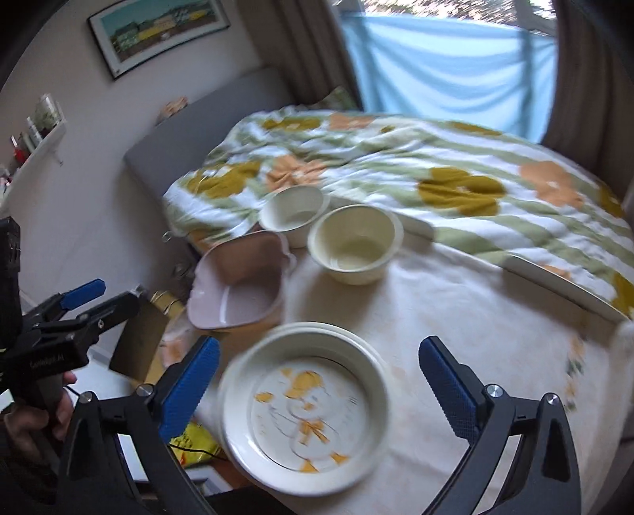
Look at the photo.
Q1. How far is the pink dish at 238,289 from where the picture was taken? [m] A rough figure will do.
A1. 0.35 m

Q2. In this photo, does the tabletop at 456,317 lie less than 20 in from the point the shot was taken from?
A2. yes

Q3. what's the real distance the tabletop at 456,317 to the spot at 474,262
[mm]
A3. 87 mm

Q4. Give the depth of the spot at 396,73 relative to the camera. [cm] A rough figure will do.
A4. 101 cm

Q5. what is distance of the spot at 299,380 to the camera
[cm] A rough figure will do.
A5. 24 cm

